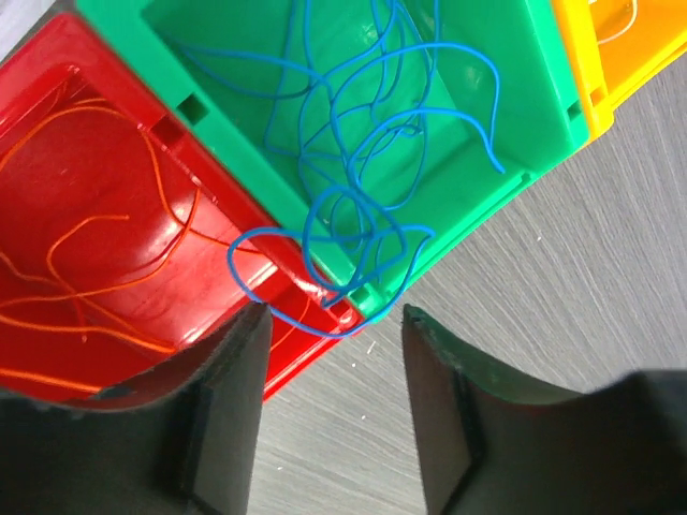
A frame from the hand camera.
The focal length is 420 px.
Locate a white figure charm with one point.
not in frame

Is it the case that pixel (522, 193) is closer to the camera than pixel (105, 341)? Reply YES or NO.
NO

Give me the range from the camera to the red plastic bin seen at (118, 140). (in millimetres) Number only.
179

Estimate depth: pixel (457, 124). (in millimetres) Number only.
234

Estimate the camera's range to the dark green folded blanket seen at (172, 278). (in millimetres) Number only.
can't see any dark green folded blanket

